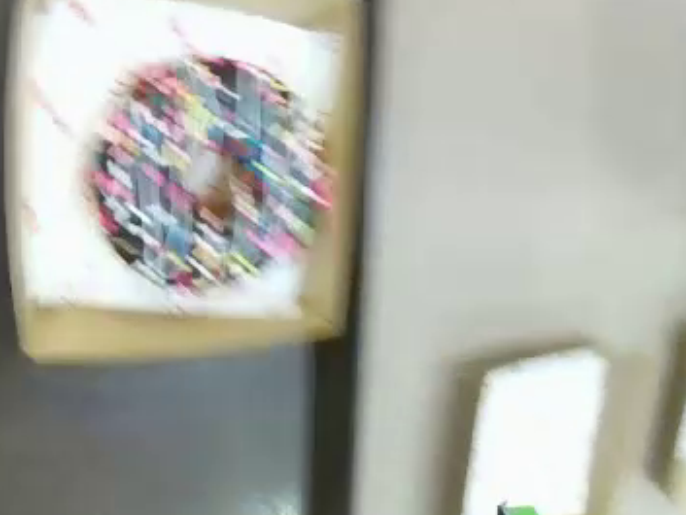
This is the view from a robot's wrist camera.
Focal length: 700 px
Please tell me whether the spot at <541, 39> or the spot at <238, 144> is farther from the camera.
The more distant is the spot at <541, 39>.

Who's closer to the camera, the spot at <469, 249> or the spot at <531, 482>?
The spot at <469, 249> is the nearer one.

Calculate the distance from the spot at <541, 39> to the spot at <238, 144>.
That's roughly 0.215 metres.

